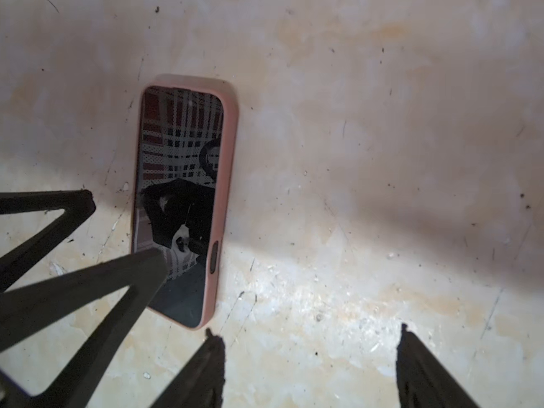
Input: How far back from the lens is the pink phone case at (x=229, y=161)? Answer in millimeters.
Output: 184 mm
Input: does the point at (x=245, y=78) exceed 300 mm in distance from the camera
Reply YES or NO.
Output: NO
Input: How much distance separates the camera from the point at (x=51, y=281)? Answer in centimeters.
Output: 11.2 cm
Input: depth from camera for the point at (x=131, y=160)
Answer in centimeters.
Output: 22.8 cm
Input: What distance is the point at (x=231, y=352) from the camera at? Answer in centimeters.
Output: 20.1 cm
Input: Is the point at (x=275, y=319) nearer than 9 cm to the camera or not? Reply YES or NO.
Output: NO
